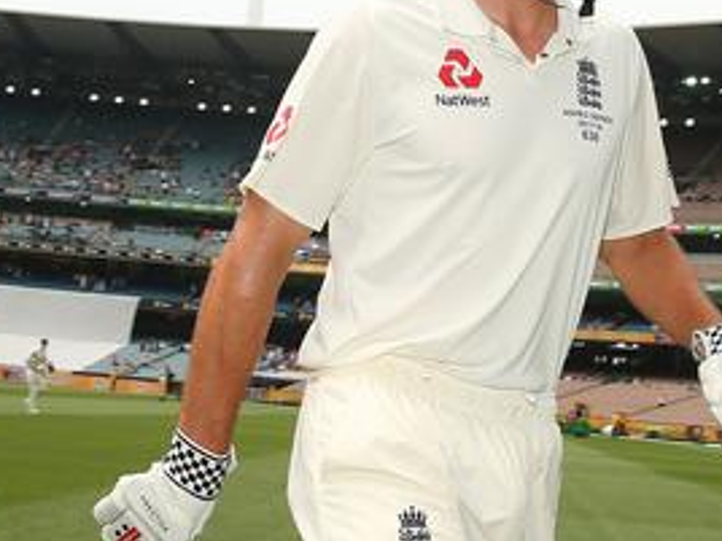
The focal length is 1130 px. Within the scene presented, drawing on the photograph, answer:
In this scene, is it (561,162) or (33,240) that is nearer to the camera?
(561,162)

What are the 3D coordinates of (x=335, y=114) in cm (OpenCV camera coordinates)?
(-5, -32, 237)

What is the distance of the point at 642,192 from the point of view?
293 cm

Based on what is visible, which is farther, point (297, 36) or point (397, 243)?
point (297, 36)

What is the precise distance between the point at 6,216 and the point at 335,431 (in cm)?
6609

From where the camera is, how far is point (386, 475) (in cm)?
213

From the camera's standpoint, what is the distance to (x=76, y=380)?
50767 mm

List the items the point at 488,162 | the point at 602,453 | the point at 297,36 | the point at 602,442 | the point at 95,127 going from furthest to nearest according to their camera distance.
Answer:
the point at 95,127 → the point at 297,36 → the point at 602,442 → the point at 602,453 → the point at 488,162

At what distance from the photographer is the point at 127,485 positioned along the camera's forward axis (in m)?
2.28

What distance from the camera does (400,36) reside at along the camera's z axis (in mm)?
2396

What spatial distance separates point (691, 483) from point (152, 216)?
49569mm

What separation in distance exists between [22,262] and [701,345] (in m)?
65.4

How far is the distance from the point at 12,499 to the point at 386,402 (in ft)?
31.0

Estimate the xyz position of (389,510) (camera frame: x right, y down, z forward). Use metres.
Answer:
(0.05, 0.43, 2.07)

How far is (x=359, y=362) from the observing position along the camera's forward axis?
239 cm

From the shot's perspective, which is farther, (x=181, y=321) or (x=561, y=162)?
(x=181, y=321)

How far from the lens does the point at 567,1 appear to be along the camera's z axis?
2620 mm

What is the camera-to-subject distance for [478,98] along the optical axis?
2395 millimetres

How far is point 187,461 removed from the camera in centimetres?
226

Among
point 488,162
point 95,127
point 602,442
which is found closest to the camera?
point 488,162

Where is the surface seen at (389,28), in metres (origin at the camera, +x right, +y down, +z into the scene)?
(0.06, -0.51, 2.40)

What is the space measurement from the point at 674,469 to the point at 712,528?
34.8 feet

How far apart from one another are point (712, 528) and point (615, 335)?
41.4 m
